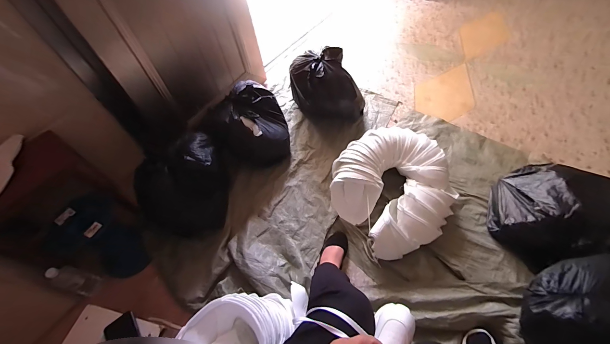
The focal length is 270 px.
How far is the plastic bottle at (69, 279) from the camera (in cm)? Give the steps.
Endpoints: (45, 271), (98, 288)
Physical span ≈ 19.0 cm
Apparent span = √((98 − 45)² + (288 − 271)²) = 56 px
Distance = focal length × physical span / apparent span = 270 × 19.0 / 56 = 91.6 cm
